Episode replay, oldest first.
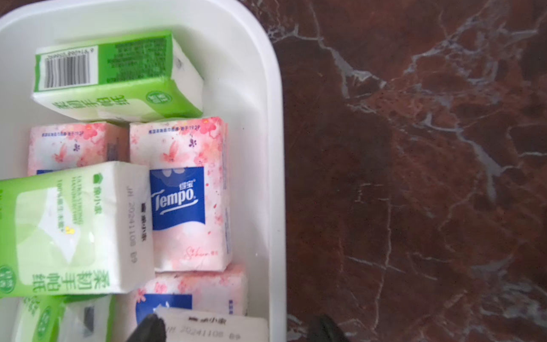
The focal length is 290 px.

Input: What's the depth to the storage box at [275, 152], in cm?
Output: ~11.3 cm.
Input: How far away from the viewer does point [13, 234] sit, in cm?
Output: ~12.2 cm.
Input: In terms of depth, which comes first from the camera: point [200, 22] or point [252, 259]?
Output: Point [200, 22].
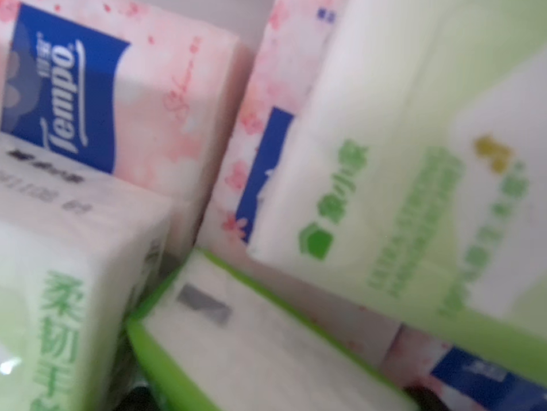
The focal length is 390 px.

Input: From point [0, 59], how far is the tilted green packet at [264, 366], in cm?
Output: ~8.4 cm.
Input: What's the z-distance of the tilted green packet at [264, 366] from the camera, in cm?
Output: ~7.7 cm.
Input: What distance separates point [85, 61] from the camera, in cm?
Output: ~8.2 cm.
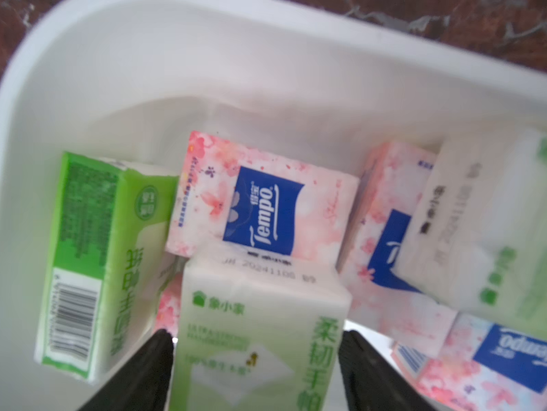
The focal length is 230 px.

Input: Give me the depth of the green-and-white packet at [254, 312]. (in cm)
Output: ~7.1 cm.
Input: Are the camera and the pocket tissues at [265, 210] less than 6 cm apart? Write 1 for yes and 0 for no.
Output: 0
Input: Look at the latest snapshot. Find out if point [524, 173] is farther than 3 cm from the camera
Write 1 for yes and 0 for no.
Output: 1
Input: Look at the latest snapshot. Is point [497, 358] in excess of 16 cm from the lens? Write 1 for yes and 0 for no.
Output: 0
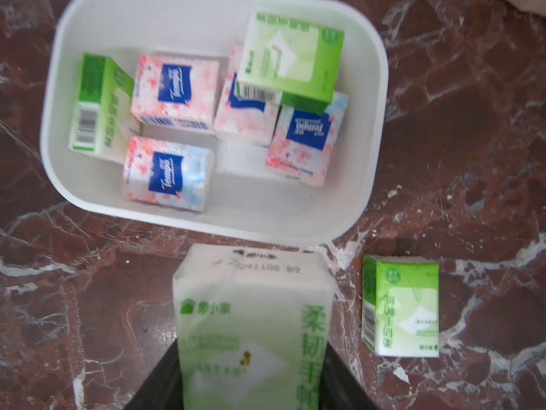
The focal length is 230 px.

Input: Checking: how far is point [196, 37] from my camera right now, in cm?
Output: ~20.3 cm.
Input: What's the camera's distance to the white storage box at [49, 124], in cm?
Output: ~15.7 cm.
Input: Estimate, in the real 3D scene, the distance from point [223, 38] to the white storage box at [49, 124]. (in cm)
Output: ~15.5 cm.
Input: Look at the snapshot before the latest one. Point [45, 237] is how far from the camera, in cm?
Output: ~7.7 cm.
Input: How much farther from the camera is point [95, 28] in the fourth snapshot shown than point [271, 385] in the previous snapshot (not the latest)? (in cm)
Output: 10.1 cm.
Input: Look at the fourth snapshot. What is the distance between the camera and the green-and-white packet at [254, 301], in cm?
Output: ~7.0 cm.
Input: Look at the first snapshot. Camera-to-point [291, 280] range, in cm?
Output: ~16.8 cm.
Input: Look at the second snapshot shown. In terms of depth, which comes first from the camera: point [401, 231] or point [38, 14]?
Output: Point [401, 231].
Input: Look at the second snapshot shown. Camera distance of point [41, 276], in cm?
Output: ~6.4 cm.
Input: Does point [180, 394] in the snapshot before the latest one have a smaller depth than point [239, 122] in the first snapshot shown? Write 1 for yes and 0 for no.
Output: 1
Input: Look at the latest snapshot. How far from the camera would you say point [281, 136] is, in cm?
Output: ~19.8 cm.
